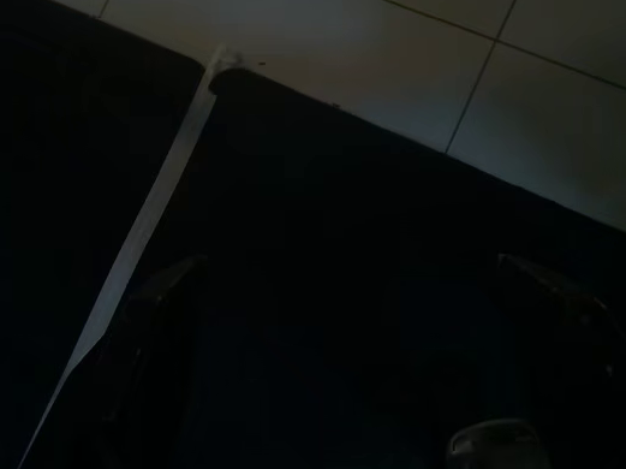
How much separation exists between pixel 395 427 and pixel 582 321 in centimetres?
26.8

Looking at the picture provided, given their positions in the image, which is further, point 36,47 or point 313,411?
point 36,47

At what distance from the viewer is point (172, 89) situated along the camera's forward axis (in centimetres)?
36.2

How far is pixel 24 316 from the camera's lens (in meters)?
0.352

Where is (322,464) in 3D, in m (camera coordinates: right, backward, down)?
(0.006, -0.319, 0.153)

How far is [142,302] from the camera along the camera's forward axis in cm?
8.0

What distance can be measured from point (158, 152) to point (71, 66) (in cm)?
10.1

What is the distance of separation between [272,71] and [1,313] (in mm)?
267

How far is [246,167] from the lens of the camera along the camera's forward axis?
0.350m

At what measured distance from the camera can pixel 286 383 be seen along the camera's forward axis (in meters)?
0.329

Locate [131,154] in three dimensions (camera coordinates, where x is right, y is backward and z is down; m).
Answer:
(-0.135, -0.359, -0.060)

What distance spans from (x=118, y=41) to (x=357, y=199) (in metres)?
0.223

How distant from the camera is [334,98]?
35.4cm

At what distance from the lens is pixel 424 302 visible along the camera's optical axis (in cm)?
32.8

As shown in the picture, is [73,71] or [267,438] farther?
[73,71]

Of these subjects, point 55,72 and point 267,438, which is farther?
point 55,72

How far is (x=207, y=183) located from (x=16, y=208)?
0.147 meters

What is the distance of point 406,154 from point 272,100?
0.351ft

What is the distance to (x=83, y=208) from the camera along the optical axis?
357mm

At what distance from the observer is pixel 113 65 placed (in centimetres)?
36.9

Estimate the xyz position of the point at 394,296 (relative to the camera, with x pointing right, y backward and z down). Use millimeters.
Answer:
(56, -330, 43)
